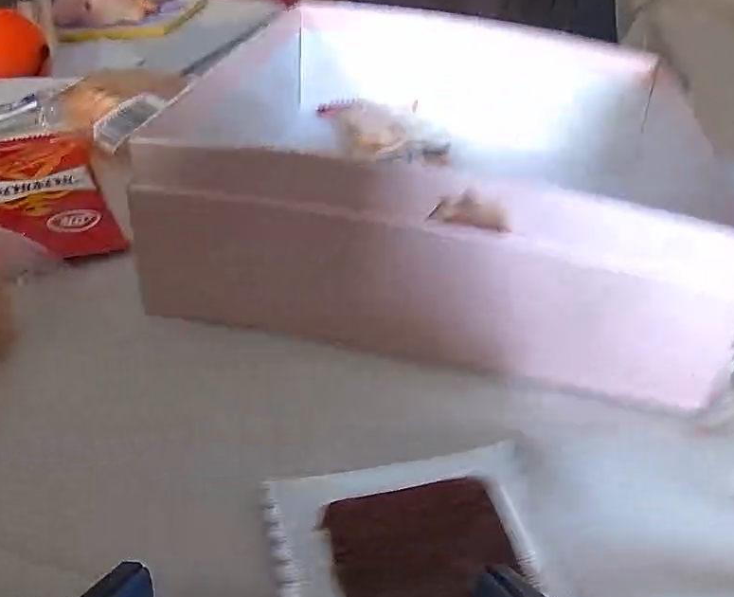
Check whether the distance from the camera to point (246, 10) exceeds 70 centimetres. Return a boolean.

true

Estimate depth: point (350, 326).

23.4 centimetres

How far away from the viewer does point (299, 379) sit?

22.5 centimetres

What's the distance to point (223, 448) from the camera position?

20.0 centimetres

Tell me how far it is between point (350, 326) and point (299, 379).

2.5 centimetres

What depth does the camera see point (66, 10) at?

95.0 centimetres

